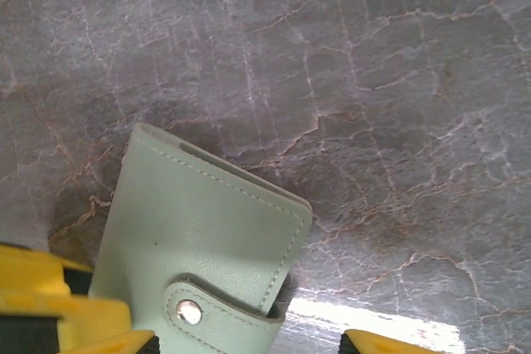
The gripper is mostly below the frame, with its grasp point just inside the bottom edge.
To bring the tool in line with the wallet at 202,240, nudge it left.
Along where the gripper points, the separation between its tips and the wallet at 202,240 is 4 centimetres.
